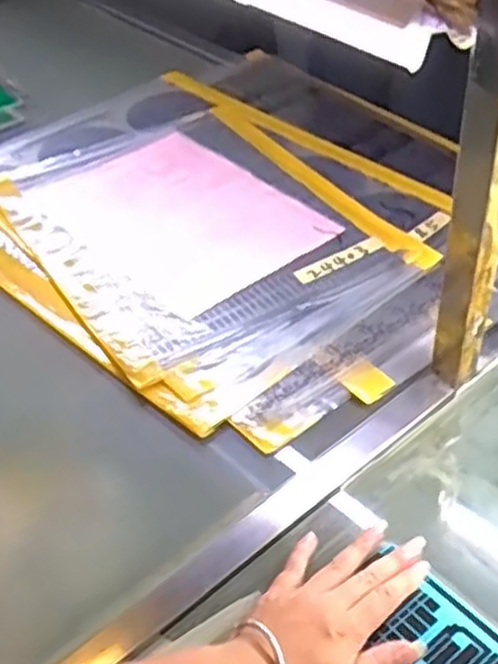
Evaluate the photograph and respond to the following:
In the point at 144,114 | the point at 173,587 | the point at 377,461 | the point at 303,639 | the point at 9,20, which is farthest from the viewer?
the point at 9,20

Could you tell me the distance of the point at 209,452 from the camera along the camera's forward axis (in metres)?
0.615

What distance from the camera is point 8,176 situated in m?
0.920

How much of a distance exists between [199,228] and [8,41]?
2.240 feet

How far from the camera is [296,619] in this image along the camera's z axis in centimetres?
45.2

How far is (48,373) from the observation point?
2.344ft

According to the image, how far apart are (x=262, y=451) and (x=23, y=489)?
207mm

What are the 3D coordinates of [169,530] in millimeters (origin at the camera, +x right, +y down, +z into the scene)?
(-62, 155, 580)

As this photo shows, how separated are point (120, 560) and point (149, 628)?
90mm

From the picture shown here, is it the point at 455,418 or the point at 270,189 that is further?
the point at 270,189

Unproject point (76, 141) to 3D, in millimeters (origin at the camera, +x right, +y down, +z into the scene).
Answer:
(-196, -213, 967)

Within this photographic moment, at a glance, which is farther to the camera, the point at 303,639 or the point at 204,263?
the point at 204,263

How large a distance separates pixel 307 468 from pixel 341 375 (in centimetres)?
10.4

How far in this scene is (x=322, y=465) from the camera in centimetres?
59.2

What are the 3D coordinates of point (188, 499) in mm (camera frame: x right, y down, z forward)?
(-48, 134, 594)

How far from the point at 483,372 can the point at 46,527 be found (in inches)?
15.54

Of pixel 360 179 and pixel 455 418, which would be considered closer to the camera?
pixel 455 418

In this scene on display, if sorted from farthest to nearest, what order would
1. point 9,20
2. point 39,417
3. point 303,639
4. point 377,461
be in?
point 9,20 > point 39,417 > point 377,461 > point 303,639

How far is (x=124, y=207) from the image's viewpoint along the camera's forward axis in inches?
32.91

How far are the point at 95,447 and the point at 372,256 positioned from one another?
0.334 meters

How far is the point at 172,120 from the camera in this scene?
99.7cm

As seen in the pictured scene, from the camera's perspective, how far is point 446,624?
1.560ft

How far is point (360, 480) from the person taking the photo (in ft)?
1.911
